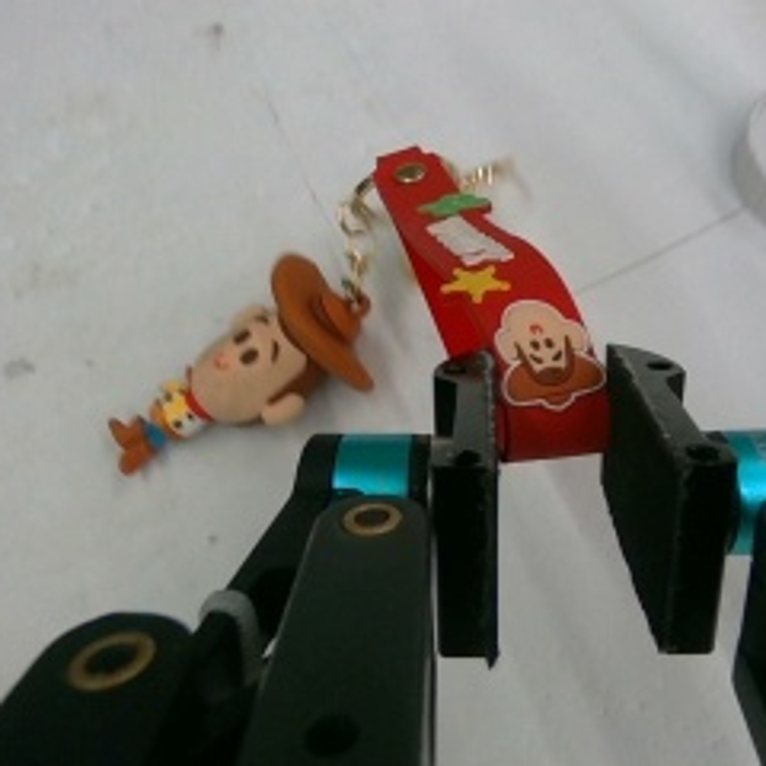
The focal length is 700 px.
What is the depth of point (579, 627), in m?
0.157
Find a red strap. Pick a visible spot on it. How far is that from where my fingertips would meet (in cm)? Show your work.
Where the fingertips would meet: at (536, 422), depth ~ 11.2 cm
Red strap: at (493, 288), depth ~ 14.0 cm
Ahead = object depth - fingertip depth = 14.0 - 11.2 = 2.8 cm
Right of the fingertips ~ -0.6 cm
Down from the fingertips ~ -2.5 cm
Straight-line distance = sqrt(ahead**2 + right**2 + down**2) = sqrt(2.8**2 + (-0.6)**2 + (-2.5)**2) = 3.8 cm
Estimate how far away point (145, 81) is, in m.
0.246
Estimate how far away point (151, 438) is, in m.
0.180
